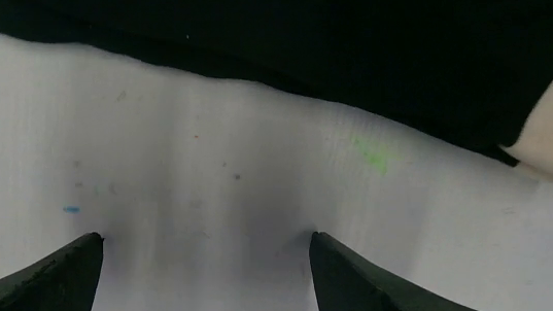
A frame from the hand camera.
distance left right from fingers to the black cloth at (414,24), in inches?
It comes to 2.5 in to the right.

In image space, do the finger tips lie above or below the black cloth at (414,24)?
In the frame, the finger tips are below the black cloth at (414,24).

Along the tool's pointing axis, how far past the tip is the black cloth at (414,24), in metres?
0.030 m.

